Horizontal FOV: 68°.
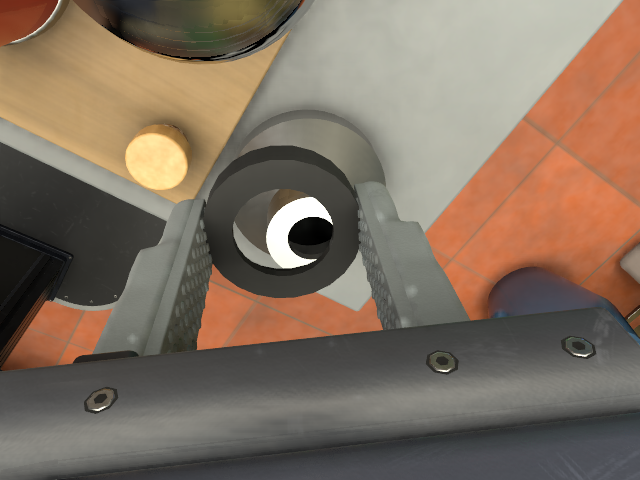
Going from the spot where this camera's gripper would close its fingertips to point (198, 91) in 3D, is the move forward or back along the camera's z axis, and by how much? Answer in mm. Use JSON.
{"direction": "forward", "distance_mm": 165}

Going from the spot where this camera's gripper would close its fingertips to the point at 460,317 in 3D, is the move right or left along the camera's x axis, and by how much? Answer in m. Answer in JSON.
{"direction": "right", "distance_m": 0.041}

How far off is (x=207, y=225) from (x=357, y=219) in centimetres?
4.7

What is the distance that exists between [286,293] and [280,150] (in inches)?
1.94

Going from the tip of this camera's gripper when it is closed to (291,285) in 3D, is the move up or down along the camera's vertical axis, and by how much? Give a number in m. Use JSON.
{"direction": "down", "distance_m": 0.023}

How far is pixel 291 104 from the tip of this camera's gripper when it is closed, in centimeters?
20.5

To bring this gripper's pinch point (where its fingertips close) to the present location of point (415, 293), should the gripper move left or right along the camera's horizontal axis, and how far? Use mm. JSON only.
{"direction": "right", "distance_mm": 34}

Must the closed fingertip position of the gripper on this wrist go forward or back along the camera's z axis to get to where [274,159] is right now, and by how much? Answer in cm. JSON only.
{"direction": "back", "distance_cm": 2.4}

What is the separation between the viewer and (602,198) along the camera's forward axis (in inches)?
50.15

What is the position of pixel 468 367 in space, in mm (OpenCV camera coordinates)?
(22, 19, 70)

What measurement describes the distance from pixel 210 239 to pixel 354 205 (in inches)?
1.84

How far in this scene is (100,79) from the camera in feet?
1.05

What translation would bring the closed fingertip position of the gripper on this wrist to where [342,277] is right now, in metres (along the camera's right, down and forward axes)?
(0.033, 0.042, 0.267)

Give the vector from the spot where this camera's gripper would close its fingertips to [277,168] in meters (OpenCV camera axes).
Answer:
(0.000, -0.013, -0.023)

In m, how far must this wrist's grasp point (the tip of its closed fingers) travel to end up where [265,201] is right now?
0.17

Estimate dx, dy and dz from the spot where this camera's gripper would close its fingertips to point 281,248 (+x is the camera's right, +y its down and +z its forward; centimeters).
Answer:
(-1.2, 1.4, 14.8)

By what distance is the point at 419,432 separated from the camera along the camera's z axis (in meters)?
0.06

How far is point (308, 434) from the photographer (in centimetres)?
6.2

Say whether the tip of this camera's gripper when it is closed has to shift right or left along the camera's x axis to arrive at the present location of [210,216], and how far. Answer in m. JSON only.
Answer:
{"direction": "left", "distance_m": 0.021}

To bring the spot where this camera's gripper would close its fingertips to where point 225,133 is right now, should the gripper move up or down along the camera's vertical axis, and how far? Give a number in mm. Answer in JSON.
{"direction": "up", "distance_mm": 69}
